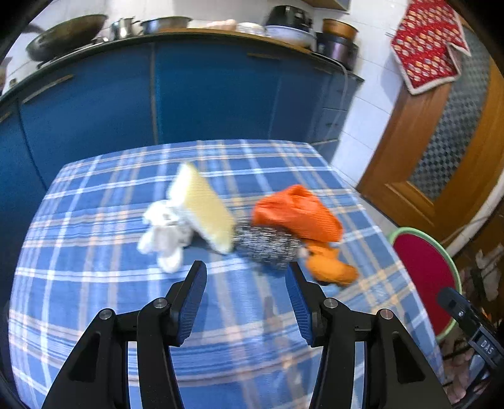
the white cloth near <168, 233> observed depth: 16 cm
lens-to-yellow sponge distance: 16 cm
